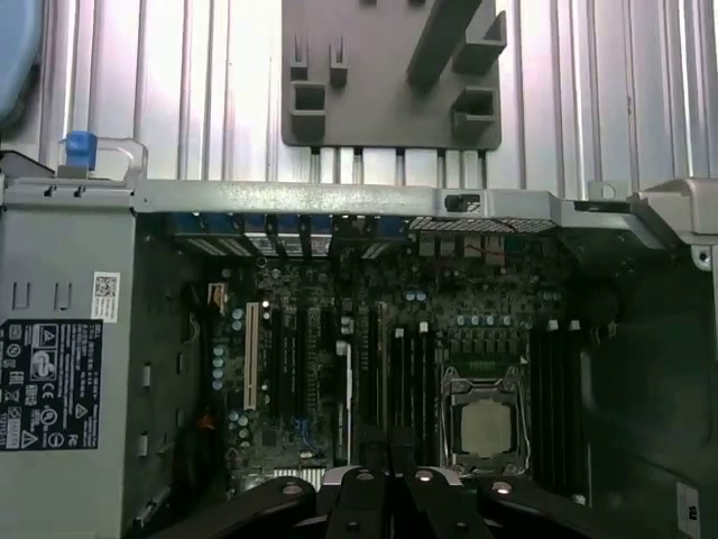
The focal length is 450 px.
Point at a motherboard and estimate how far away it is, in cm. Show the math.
Position in the image: (342, 345)
Edge pixels: (211, 372), (528, 348)
Size in pixels = √((528 − 211)² + (372 − 348)²) = 318 px
Actual size ≈ 27.2 cm
Distance = focal length × actual size / size in pixels = 450 × 27.2 / 318 = 38.5 cm
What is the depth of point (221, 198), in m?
0.229
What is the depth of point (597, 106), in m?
0.442
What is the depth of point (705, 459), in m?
0.267
